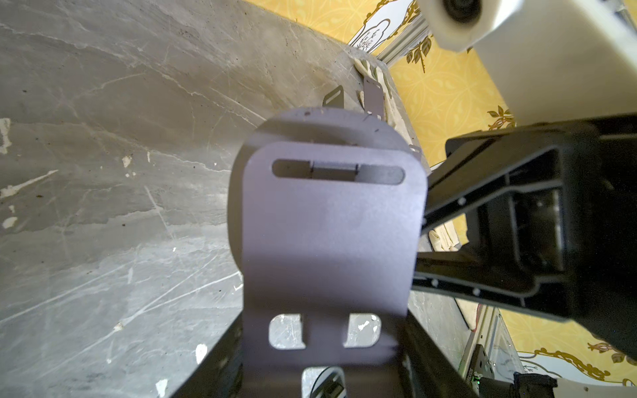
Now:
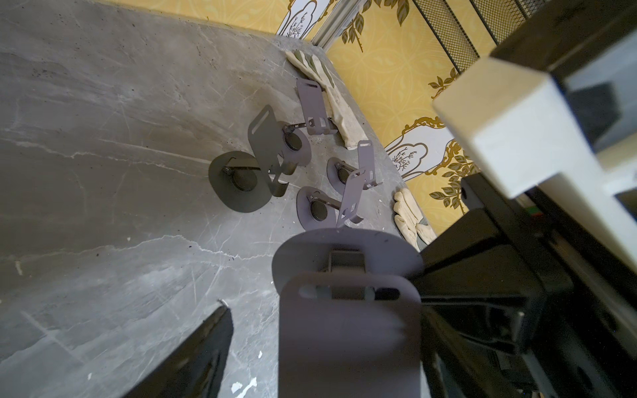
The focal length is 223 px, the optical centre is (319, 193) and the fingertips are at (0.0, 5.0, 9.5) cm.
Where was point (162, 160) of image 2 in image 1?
[247, 115]
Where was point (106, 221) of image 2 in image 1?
[203, 146]
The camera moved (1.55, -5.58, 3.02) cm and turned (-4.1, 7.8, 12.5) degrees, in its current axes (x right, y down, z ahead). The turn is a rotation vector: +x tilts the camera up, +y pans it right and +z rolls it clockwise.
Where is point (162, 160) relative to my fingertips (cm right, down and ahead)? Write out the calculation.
In image 1: (247, 115)
Lens distortion: small, but non-square pixels can throw off triangulation
Estimated depth ≈ 24.1 cm
Right of the camera ≈ -17.1 cm
Down from the camera ≈ -3.4 cm
Offset = (right, down, depth) - fingertips = (-17.1, -3.4, 24.1) - (0.0, 5.0, 9.5) = (-17.1, -8.4, 14.6) cm
Between the fingers? no
